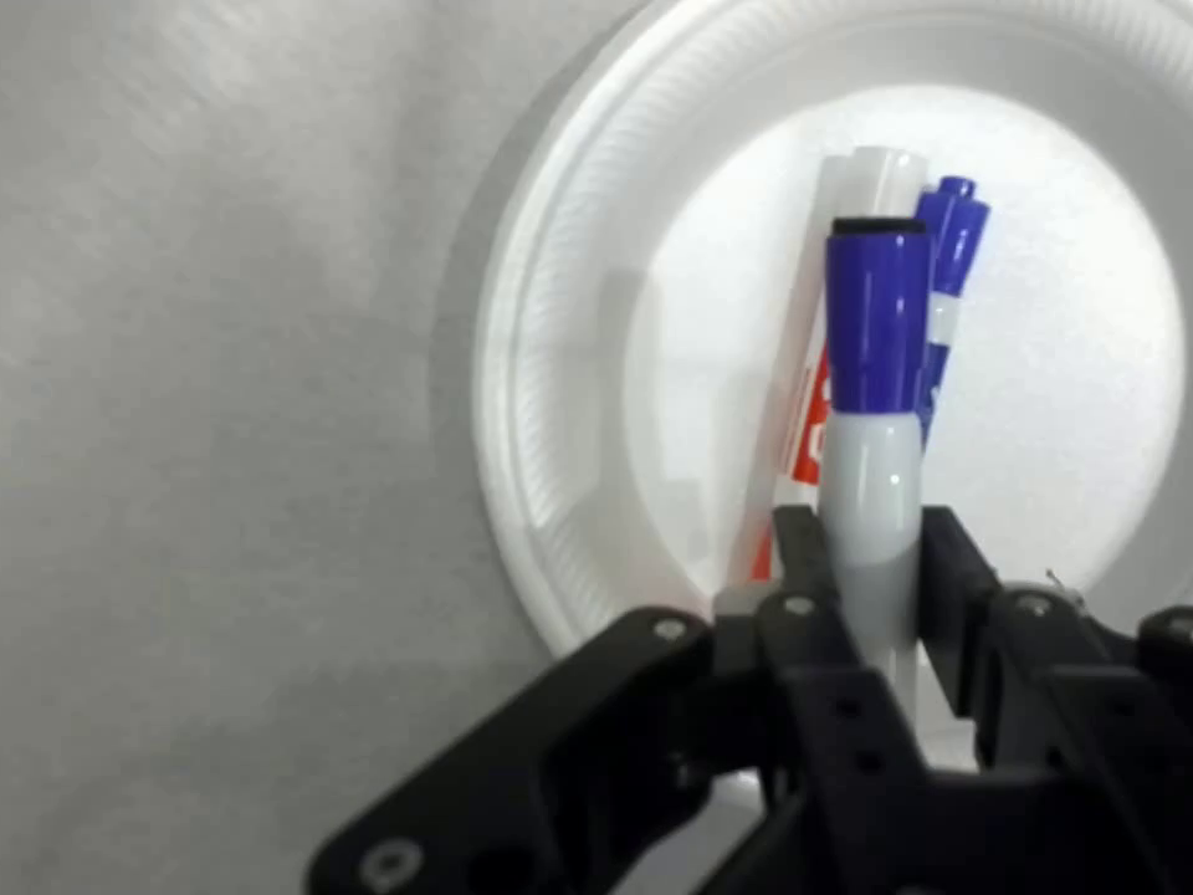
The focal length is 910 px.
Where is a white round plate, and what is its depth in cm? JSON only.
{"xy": [1160, 377], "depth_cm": 25.1}
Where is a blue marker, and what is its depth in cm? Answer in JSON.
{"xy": [955, 213], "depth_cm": 22.6}
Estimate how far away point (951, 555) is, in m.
0.15
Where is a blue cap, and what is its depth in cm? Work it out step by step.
Position in the image: (877, 246)
Endpoints: (878, 219), (878, 413)
Apparent size = 413 - 219 = 194 px
Real size ≈ 3.1 cm
Distance from the camera = focal length × real size / apparent size = 910 × 3.1 / 194 = 14.5 cm
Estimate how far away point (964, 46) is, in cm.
22.2
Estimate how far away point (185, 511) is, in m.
0.23
